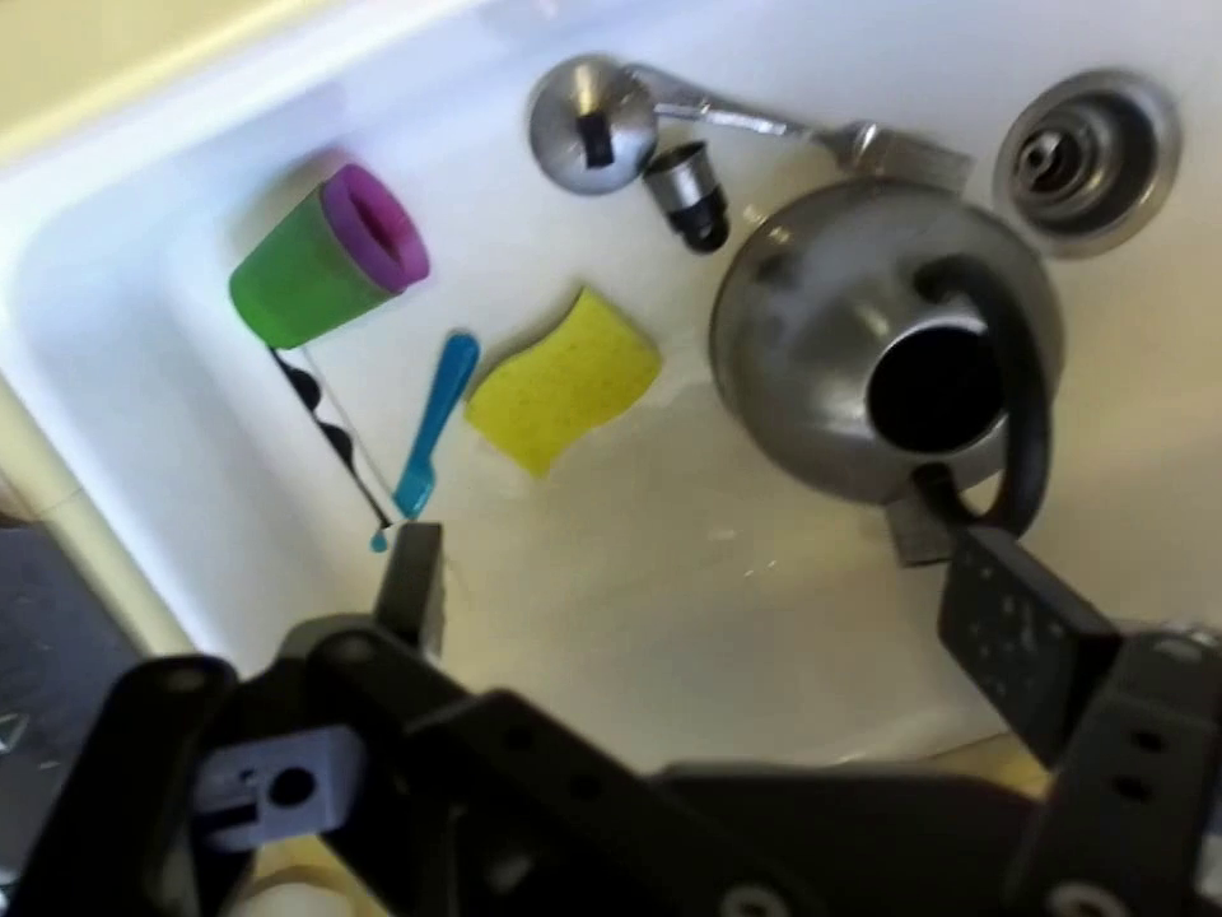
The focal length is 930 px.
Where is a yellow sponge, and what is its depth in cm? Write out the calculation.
Position in the image: (567, 382)
Endpoints: (494, 448), (633, 324)
Size in pixels = √((633 − 494)² + (448 − 324)²) = 186 px
Physical size ≈ 11.8 cm
Distance = focal length × physical size / size in pixels = 930 × 11.8 / 186 = 59.0 cm
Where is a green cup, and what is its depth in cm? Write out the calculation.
Position in the image: (290, 274)
Endpoints: (255, 334), (402, 205)
Size in pixels = √((402 − 255)² + (334 − 205)²) = 196 px
Physical size ≈ 11.2 cm
Distance = focal length × physical size / size in pixels = 930 × 11.2 / 196 = 53.1 cm
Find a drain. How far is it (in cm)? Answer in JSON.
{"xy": [1088, 158], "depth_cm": 56.9}
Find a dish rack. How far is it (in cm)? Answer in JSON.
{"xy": [65, 604], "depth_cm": 45.2}
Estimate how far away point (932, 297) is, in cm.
45.4
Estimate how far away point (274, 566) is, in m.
0.585
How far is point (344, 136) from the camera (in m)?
0.532
